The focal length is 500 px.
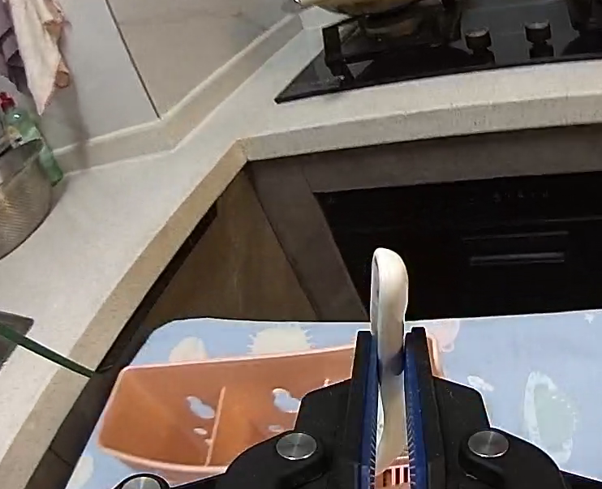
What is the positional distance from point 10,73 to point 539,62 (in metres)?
0.885

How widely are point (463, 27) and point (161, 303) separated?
0.672 meters

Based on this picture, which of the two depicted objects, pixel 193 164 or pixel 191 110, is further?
pixel 191 110

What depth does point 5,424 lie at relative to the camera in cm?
42.6

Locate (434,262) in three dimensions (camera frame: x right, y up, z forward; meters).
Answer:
(0.215, -0.030, 0.794)

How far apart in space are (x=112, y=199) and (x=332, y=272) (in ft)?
1.309

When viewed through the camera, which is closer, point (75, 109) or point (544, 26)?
point (544, 26)

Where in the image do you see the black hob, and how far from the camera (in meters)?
[520,44], 0.655 meters

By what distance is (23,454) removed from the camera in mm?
412

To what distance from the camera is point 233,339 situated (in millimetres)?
464

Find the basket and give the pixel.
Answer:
[195, 421]

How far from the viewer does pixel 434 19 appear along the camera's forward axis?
32.30 inches

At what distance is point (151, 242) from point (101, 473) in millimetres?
280

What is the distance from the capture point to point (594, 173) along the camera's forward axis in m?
0.577

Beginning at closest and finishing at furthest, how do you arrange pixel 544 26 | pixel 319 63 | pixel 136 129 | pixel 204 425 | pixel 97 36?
pixel 204 425 < pixel 544 26 < pixel 97 36 < pixel 136 129 < pixel 319 63

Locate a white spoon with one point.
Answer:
(392,303)

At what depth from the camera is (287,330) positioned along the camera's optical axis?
440mm

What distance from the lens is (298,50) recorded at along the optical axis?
40.53 inches

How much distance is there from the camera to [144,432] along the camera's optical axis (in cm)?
28.1

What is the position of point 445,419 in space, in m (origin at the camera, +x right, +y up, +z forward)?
(0.026, -0.034, 0.089)
